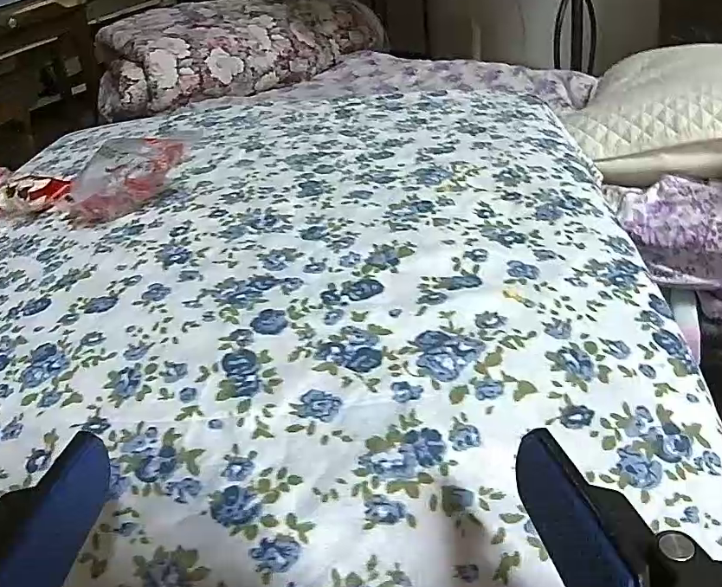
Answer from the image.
Depth of the point at (x=14, y=567) from the viewer? I need it in inches. 2.5
How far apart are the point at (x=351, y=316) and the point at (x=339, y=213) in real space, point to point? I need it in inches. 3.5
What is the distance between the camera and the point at (x=351, y=316)? I need it in inches. 8.3
Please tell me the depth of the point at (x=19, y=467) as seen from the camera. I need it in inches. 6.0
Measure how much further back the point at (x=462, y=69) is relative to the point at (x=339, y=213). I need it in inches. 37.9
Guess how far the point at (x=312, y=229) is from the lens. I need it in inches. 10.7
how far apart the point at (x=38, y=462) and the point at (x=312, y=229)
I need it in inches. 6.8
How far does the point at (x=38, y=462) lie from the point of view of this shot? I need it in inches. 6.1
